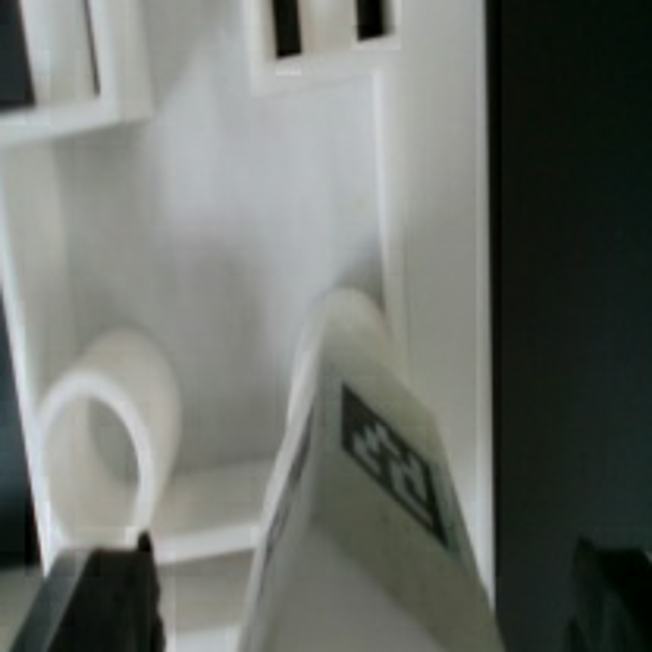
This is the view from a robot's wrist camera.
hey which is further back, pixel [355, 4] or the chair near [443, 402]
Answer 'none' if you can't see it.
none

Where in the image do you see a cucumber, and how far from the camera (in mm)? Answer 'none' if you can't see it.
none

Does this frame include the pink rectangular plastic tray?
nope

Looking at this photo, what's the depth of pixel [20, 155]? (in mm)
133 mm

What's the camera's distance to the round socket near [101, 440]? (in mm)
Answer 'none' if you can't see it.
160 mm

